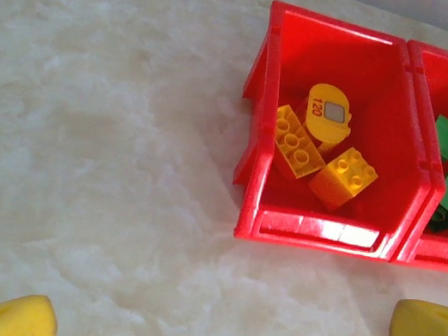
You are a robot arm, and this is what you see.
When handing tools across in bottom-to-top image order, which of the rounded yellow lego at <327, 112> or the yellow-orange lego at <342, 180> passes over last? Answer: the rounded yellow lego
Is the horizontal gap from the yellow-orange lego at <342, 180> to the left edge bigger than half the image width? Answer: yes
